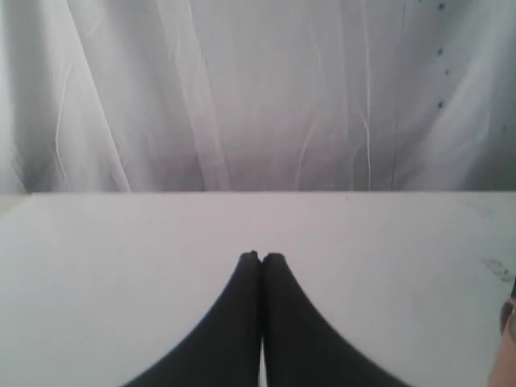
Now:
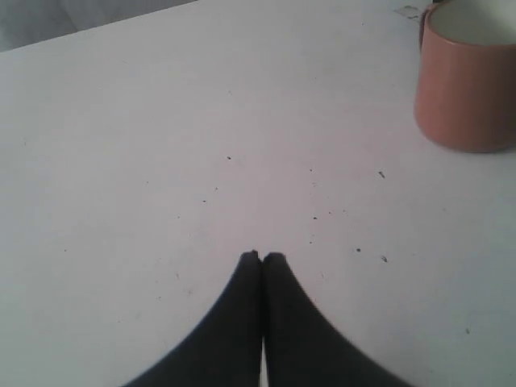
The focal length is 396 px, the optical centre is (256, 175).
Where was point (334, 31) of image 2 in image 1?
[428, 266]
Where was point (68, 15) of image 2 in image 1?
[204, 177]
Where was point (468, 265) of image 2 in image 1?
out of view
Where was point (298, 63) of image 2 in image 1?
[392, 292]
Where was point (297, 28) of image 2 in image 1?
[394, 252]
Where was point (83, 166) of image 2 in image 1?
hidden
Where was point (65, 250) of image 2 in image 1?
out of view
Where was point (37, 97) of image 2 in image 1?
[170, 254]
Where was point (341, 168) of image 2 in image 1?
out of view
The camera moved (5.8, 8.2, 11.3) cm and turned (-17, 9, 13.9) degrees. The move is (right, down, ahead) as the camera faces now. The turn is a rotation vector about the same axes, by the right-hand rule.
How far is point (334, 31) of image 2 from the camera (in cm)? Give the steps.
In image 1: (428, 266)
Lens distortion: small
Corrected for the turn = (428, 266) rotated by (17, -9, -13.9) degrees = (359, 112)
Disparity in y = 112 − 31 = 81 px
Pixels from centre = 112 − 175 = -63 px
Depth = (focal length × move down − pixels from centre × move ahead) / disparity = (396 × 8.2 − (-63) × 11.3) / 81 = (3247.2 − (-711.9)) / 81 = 3959.1 / 81 = 48.9 cm
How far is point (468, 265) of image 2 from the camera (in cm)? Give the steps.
In image 1: out of view, so can't triangulate
Estimated depth ≈ 23.5 cm
